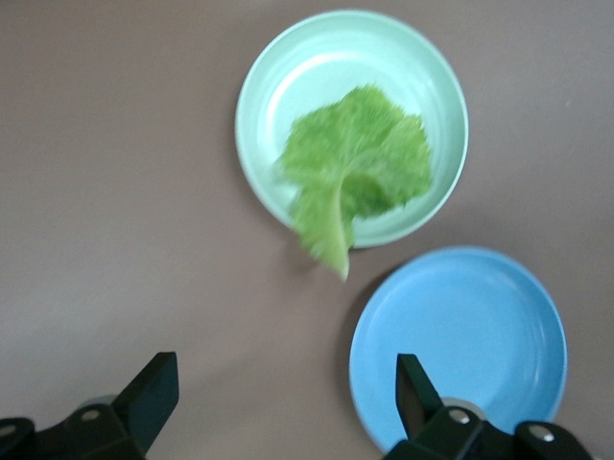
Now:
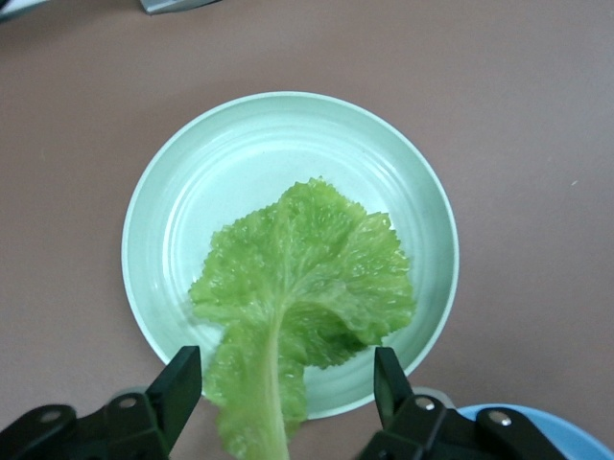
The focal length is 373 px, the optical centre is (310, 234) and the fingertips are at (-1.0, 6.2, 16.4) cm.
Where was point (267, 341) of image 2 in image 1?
[332, 196]
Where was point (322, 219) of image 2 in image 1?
[372, 117]
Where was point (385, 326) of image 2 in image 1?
[409, 194]
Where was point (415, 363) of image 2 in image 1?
[425, 220]
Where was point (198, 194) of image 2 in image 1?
[283, 89]
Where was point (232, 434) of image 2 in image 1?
[312, 244]
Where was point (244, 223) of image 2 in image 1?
[315, 115]
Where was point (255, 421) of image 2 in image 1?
[326, 238]
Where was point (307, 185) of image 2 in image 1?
[363, 90]
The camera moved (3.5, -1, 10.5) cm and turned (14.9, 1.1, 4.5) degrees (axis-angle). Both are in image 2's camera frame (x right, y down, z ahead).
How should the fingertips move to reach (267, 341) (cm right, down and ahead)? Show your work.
Same point in image 1: (332, 196)
Lens distortion: small
Without the rotation = (332, 196) rotated by (-14.9, -1.1, -4.5) degrees = (326, 292)
Parallax in x = 326 - 267 = 59 px
Pixels from centre = 326 - 310 = 16 px
Depth = (focal length · move right - pixels from centre · move ahead) / parallax = (373 · 3.5 - 16 · 10.5) / 59 = (1305.5 - 168) / 59 = 1137.5 / 59 = 19.3 cm
Right of the camera = (x - centre x) · depth / focal length = (267 - 310) · 19.3 / 373 = -2.2 cm
Down from the camera = (y - centre y) · depth / focal length = (341 - 234) · 19.3 / 373 = 5.5 cm
From the fingertips = (right, down, depth) - fingertips = (-2.2, 5.5, 19.3) - (-1.0, 6.2, 16.4) = (-1.2, -0.7, 2.9) cm
Between the fingers? no
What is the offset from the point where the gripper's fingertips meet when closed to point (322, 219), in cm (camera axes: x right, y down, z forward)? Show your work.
Same point in image 1: (372, 117)
Lens distortion: small
Without the rotation = (372, 117) rotated by (-14.9, -1.1, -4.5) degrees = (357, 214)
Parallax in x = 357 - 322 = 35 px
Pixels from centre = 357 - 310 = 47 px
Depth = (focal length · move right - pixels from centre · move ahead) / parallax = (373 · 3.5 - 47 · 10.5) / 35 = (1305.5 - 493.5) / 35 = 812 / 35 = 23.2 cm
Right of the camera = (x - centre x) · depth / focal length = (322 - 310) · 23.2 / 373 = 0.7 cm
Down from the camera = (y - centre y) · depth / focal length = (219 - 234) · 23.2 / 373 = -0.9 cm
From the fingertips = (right, down, depth) - fingertips = (0.7, -0.9, 23.2) - (-1.0, 6.2, 16.4) = (1.7, -7.1, 6.8) cm
Between the fingers? no
